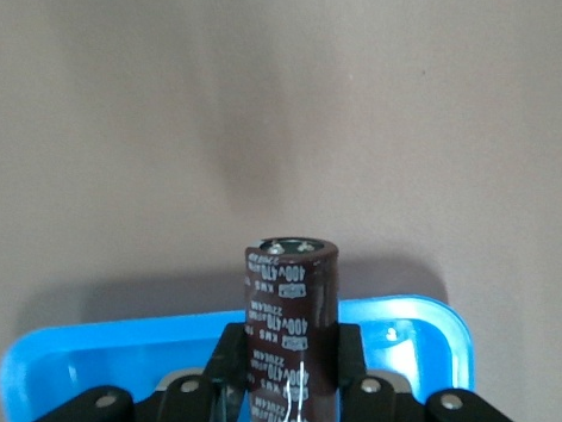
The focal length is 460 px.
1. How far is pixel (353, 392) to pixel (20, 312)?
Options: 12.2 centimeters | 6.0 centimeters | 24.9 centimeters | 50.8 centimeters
24.9 centimeters
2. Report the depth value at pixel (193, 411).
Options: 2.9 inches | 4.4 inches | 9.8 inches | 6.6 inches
4.4 inches
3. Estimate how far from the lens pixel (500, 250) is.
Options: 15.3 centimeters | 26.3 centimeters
26.3 centimeters
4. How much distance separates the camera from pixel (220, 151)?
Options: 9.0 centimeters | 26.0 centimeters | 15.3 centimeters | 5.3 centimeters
26.0 centimeters
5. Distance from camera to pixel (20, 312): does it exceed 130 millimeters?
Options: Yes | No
Yes
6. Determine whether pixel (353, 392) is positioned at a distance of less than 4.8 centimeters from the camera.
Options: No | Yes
No
